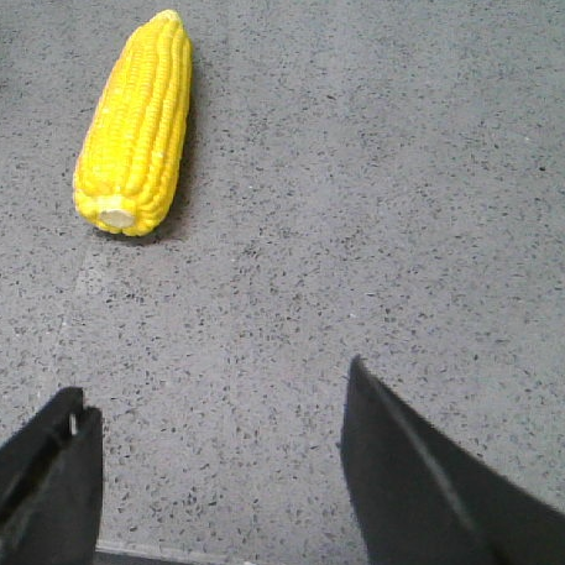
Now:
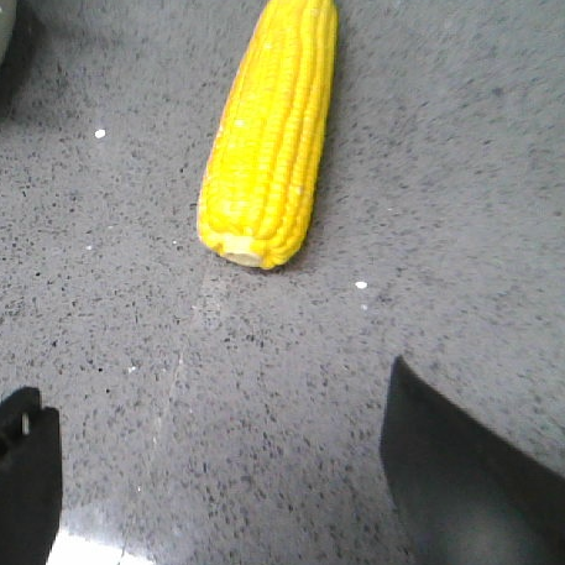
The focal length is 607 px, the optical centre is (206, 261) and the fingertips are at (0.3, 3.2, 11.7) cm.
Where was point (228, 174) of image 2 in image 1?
[96, 146]
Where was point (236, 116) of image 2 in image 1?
[103, 106]
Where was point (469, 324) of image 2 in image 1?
[323, 262]
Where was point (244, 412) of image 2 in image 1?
[126, 356]
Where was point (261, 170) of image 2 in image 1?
[126, 139]
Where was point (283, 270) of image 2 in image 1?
[159, 240]
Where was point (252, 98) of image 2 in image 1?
[117, 92]
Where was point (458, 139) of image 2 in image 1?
[301, 132]
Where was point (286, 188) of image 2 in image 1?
[149, 152]
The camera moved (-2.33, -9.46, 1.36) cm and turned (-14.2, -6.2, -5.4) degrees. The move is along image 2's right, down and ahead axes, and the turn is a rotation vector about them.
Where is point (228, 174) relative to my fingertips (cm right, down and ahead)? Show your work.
Match in image 1: (96, 146)
Lens distortion: small
With the camera's turn undone = (96, 146) rotated by (14.2, 6.2, 5.4) degrees = (176, -26)
Disparity in y = -26 − 174 = -200 px
Pixels from centre = -26 − 261 = -287 px
Depth = (focal length × move down − pixels from centre × move ahead) / disparity = (607 × (-9.46) − (-287) × 1.36) / (-200) = (-5742.22 − (-390.32)) / (-200) = -5351.9 / (-200) = 26.8 cm
Right of the camera = (x − centre x) × depth / focal length = (228 − 206) × 26.8 / 607 = 1.0 cm
Down from the camera = (y − centre y) × depth / focal length = (174 − 261) × 26.8 / 607 = -3.8 cm
Offset = (right, down, depth) − fingertips = (1.0, -3.8, 26.8) − (0.3, 3.2, 11.7) = (0.7, -7.0, 15.1) cm
Between the fingers? no
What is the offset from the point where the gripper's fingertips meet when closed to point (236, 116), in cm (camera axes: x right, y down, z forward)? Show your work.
Match in image 1: (103, 106)
Lens distortion: small
With the camera's turn undone = (103, 106) rotated by (14.2, 6.2, 5.4) degrees = (187, -73)
Disparity in y = -73 − 116 = -189 px
Pixels from centre = -73 − 261 = -334 px
Depth = (focal length × move down − pixels from centre × move ahead) / disparity = (607 × (-9.46) − (-334) × 1.36) / (-189) = (-5742.22 − (-454.24)) / (-189) = -5287.98 / (-189) = 28.0 cm
Right of the camera = (x − centre x) × depth / focal length = (236 − 206) × 28.0 / 607 = 1.4 cm
Down from the camera = (y − centre y) × depth / focal length = (116 − 261) × 28.0 / 607 = -6.7 cm
Offset = (right, down, depth) − fingertips = (1.4, -6.7, 28.0) − (0.3, 3.2, 11.7) = (1.1, -9.9, 16.3) cm
Between the fingers? no
